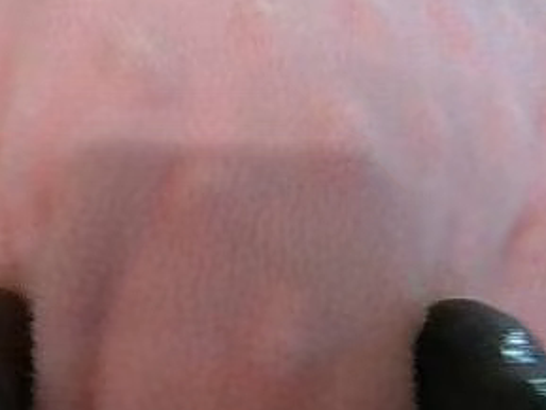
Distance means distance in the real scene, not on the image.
The estimated distance from the spot at pixel (x=118, y=125) to the spot at pixel (x=282, y=165) is 20 mm.
The spot at pixel (x=339, y=4) and the spot at pixel (x=184, y=392) sit about 58 mm from each other.
Seen from the camera, the spot at pixel (x=63, y=121) lies at a depth of 95 mm.
The estimated depth of the spot at pixel (x=184, y=392) from the camera is 79 mm.
From the camera's viewpoint, the closer of the spot at pixel (x=305, y=278) and the spot at pixel (x=339, y=4) is the spot at pixel (x=305, y=278).
From where the picture was taken, the spot at pixel (x=282, y=165) is about 91 mm away.
The depth of the spot at pixel (x=118, y=125) is 92 mm.
